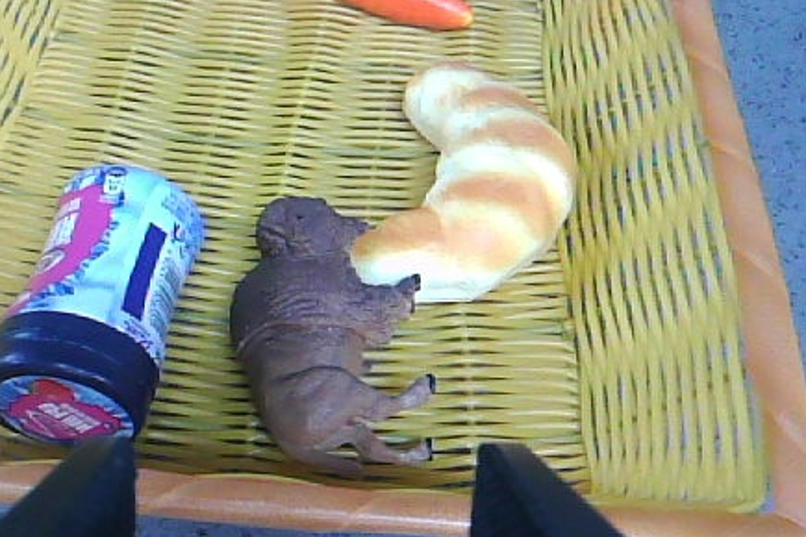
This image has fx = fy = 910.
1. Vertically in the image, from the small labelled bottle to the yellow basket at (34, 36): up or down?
Up.
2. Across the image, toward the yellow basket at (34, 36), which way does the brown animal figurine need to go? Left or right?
Left.
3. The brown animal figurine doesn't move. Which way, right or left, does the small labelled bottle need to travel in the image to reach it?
Right.
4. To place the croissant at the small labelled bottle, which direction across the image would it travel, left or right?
Left.
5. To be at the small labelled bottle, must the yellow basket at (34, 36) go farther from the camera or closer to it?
Closer.
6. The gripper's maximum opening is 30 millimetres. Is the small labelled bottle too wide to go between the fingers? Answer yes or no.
Yes.
